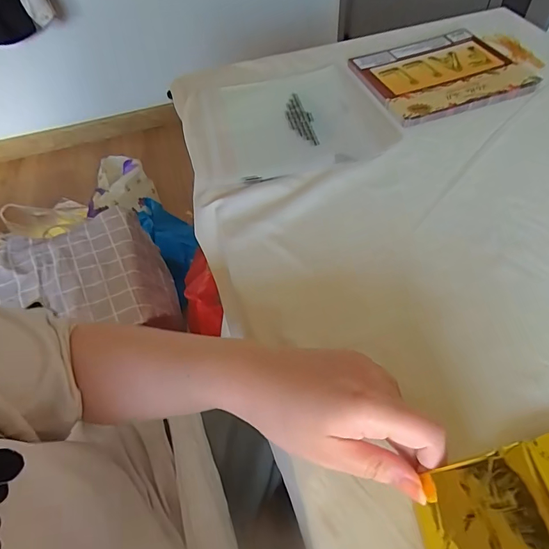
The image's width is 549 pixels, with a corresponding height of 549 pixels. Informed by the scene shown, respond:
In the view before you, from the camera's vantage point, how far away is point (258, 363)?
277 mm

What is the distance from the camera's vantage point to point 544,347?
321 millimetres

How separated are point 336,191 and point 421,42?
35.3cm

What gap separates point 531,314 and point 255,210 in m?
0.270

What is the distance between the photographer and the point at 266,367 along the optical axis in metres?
0.272

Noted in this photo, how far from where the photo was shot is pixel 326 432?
239 millimetres

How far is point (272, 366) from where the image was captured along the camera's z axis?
0.272 m

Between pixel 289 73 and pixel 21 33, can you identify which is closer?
pixel 289 73

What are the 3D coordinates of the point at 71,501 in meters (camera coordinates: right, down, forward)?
(-0.147, 0.164, 0.295)

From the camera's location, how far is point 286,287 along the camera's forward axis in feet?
1.260

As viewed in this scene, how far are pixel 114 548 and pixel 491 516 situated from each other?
0.280 meters

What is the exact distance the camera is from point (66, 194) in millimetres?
1618

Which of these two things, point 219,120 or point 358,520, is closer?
point 358,520

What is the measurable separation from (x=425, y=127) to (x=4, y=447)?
519 millimetres

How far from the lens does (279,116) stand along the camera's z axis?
525mm

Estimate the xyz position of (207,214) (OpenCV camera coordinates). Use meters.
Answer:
(-0.073, -0.066, 0.437)

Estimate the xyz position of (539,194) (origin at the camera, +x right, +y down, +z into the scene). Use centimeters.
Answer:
(27.6, -8.3, 41.7)

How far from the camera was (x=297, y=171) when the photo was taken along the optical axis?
46.3 centimetres

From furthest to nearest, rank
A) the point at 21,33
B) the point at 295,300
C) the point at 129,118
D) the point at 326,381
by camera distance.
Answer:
the point at 129,118 → the point at 21,33 → the point at 295,300 → the point at 326,381

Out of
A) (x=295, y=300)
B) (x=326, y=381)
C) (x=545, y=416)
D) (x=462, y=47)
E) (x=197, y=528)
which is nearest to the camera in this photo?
(x=326, y=381)

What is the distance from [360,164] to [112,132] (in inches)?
64.05

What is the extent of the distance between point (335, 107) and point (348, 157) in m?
0.097

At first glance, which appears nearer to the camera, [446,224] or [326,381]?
[326,381]
